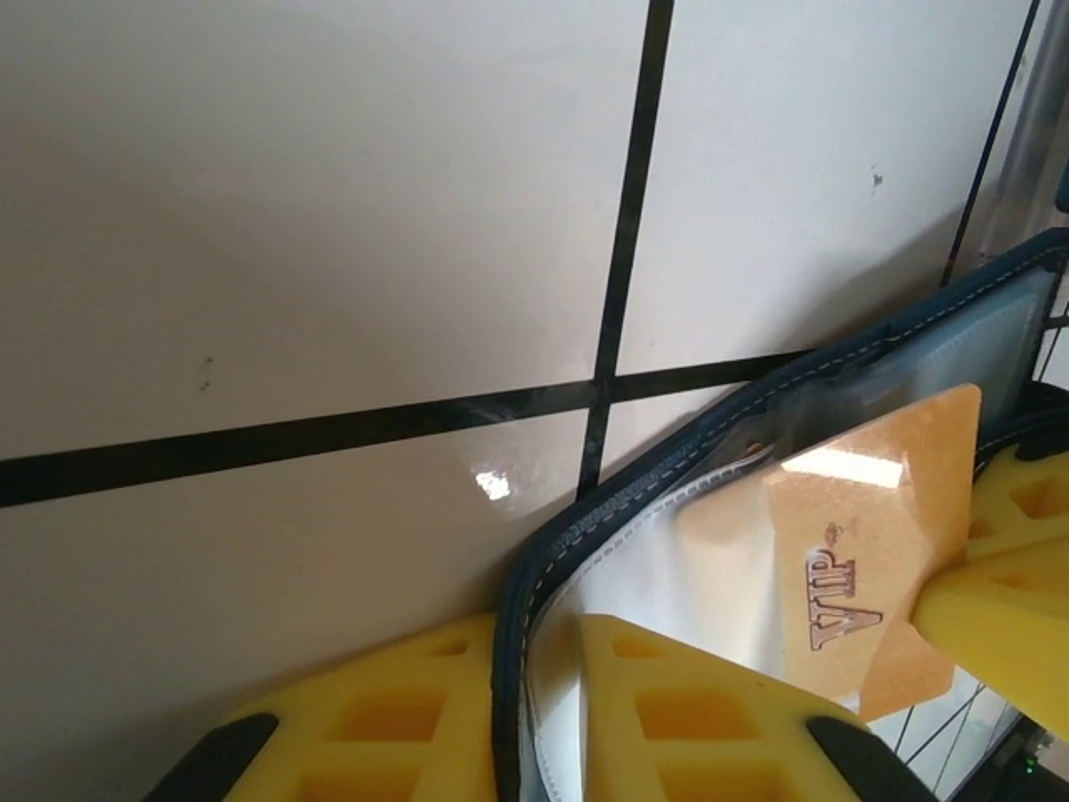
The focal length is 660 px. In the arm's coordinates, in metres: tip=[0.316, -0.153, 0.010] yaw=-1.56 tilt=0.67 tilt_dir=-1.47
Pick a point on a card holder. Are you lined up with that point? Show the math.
Card holder: pixel (560, 552)
Going straight down, the gripper lands at: (541, 645)
Offset right in the picture ≈ 0.003 m
Offset up in the picture ≈ 0.015 m
Picture right, in the arm's axes = (cos(yaw), sin(yaw)) = (cos(-1.56), sin(-1.56)) = (0.011, -1.000)
Picture up, in the arm's axes = (-sin(yaw), cos(yaw)) = (1.000, 0.011)
Move = offset right × picture right + offset up × picture up = 0.003 × (0.011, -1.000) + 0.015 × (1.000, 0.011) = (0.015, -0.003) m
Goal = tip + move = (0.316, -0.153) + (0.015, -0.003) = (0.331, -0.156) m
Distance to move = √(0.015² + (-0.003)²) = 0.015 m
Lined up (within 0.02 m)? 0.015 < 0.02, so yes
